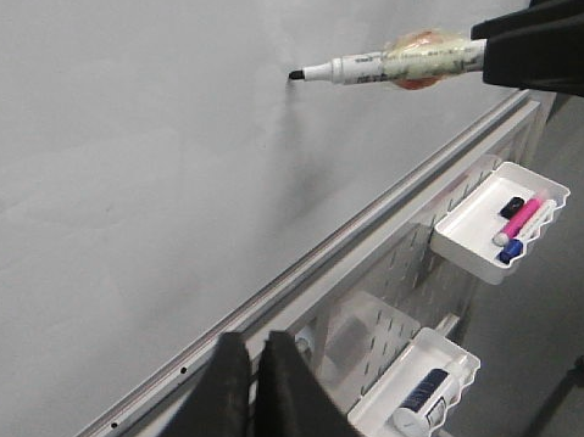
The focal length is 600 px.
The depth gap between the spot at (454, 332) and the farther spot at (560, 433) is 26 centimetres.
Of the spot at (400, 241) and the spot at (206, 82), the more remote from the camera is the spot at (400, 241).
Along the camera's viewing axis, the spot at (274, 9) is 28 centimetres out.
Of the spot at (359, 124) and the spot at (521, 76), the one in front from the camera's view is the spot at (521, 76).
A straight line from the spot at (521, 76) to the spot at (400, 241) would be 29 centimetres long.
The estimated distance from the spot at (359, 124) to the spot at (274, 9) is 13 centimetres.
